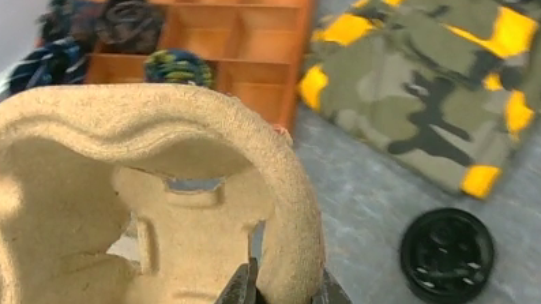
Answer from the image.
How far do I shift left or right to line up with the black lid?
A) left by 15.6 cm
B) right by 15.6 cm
B)
